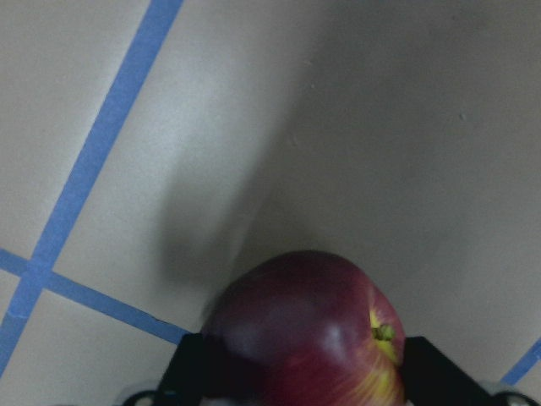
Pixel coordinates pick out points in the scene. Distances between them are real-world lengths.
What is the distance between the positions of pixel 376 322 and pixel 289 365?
38mm

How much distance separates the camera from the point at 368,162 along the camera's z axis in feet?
0.551

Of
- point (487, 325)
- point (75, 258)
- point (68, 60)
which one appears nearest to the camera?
point (68, 60)

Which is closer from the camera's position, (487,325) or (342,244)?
(342,244)

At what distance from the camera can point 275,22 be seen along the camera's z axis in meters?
0.148

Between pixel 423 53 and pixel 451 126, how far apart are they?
0.106 feet

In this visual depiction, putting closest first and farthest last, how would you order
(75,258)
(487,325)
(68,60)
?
1. (68,60)
2. (75,258)
3. (487,325)

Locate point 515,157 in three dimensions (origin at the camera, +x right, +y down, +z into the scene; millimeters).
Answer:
(106, -21, 171)

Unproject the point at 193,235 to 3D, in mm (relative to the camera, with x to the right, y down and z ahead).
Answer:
(-35, 14, 176)

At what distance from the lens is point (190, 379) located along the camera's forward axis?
12.0cm

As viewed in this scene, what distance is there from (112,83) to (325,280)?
111 mm

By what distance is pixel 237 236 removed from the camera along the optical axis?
0.177 metres

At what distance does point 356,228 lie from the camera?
0.178m

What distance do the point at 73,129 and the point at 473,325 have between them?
0.210 meters

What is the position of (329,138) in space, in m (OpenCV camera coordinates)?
(0.024, -0.028, 0.164)

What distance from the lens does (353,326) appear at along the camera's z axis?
0.446ft

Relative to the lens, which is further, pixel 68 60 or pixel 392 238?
pixel 392 238

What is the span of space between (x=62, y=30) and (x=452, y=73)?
150 mm

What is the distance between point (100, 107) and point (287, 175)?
0.262 ft

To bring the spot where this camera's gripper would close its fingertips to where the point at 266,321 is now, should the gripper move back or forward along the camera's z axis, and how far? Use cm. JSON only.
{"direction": "back", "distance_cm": 2.2}

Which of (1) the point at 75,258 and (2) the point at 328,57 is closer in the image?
(2) the point at 328,57

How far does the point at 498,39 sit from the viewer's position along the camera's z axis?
0.153 metres

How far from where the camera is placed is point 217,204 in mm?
172

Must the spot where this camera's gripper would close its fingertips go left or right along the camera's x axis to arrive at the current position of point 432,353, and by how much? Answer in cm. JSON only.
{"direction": "right", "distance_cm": 4.0}

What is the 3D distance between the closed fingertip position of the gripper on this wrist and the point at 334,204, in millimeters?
61

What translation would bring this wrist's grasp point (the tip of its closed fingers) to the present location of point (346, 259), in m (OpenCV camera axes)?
(0.019, -0.034, 0.010)

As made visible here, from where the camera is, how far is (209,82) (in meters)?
0.154
